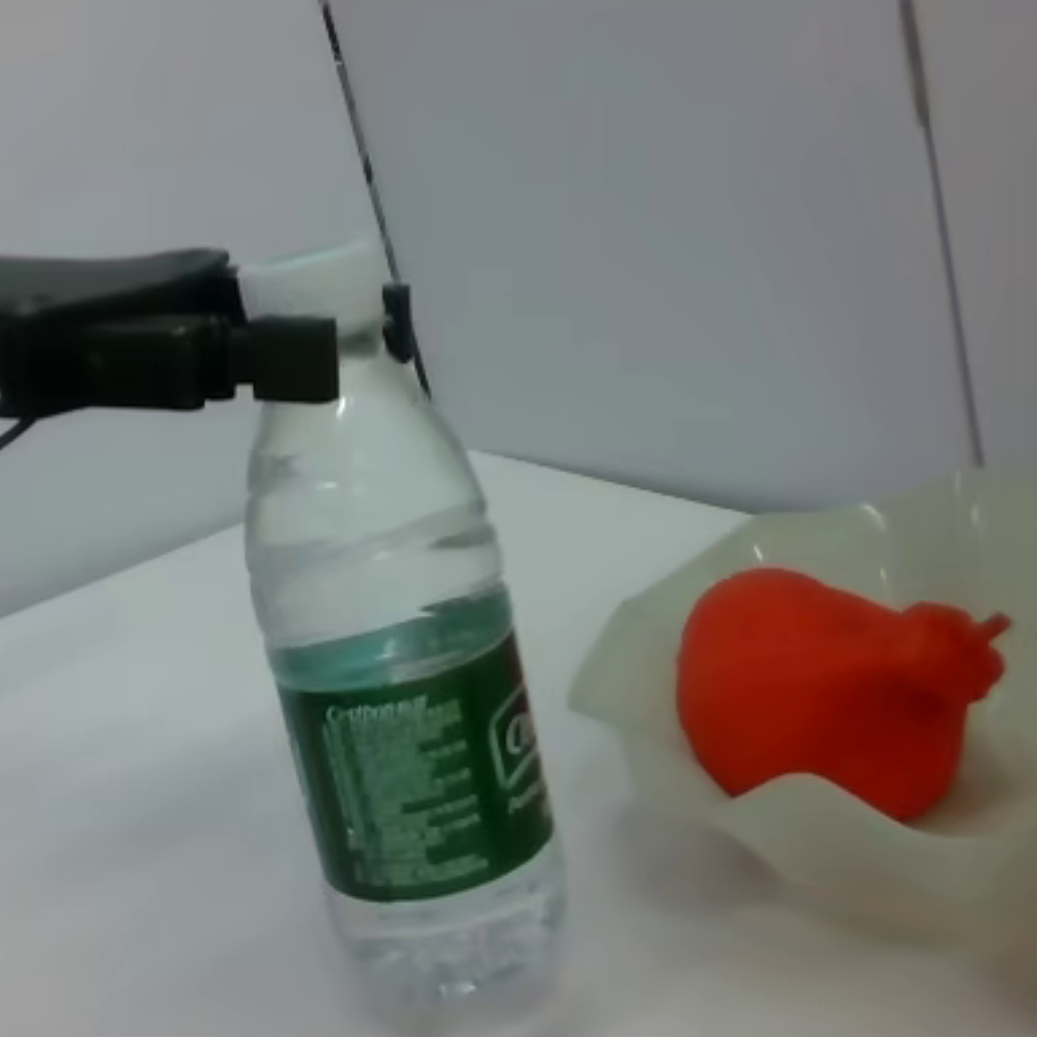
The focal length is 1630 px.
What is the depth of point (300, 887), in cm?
52.2
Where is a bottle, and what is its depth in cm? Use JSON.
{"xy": [378, 593], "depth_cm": 39.7}
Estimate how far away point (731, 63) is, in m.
0.649
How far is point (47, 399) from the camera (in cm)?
37.5
